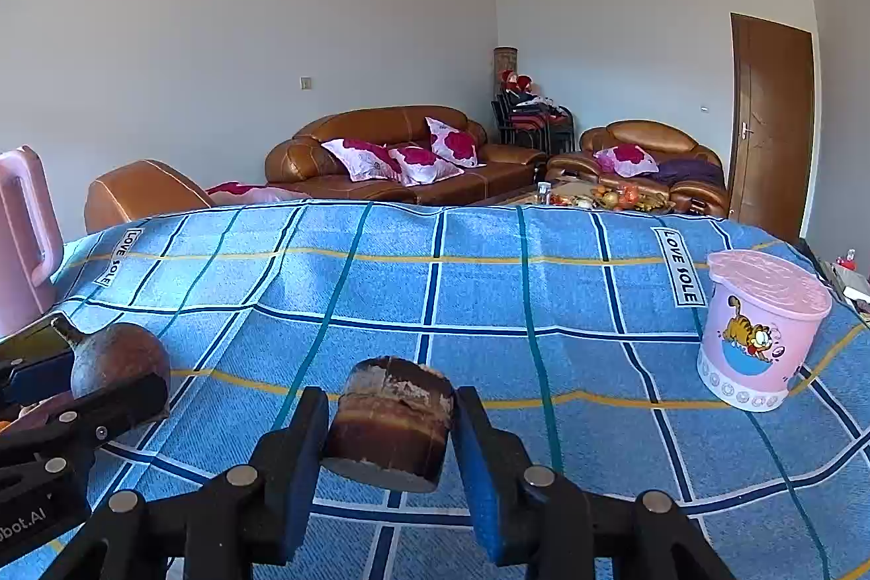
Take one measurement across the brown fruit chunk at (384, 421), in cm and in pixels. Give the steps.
Actual size ≈ 2.9 cm
Opposite edges: (337, 409), (448, 439)
Size in pixels = √((448 - 337)² + (439 - 409)²) = 115 px
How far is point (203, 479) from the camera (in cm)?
18.4
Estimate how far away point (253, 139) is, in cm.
240.8
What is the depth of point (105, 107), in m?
1.685
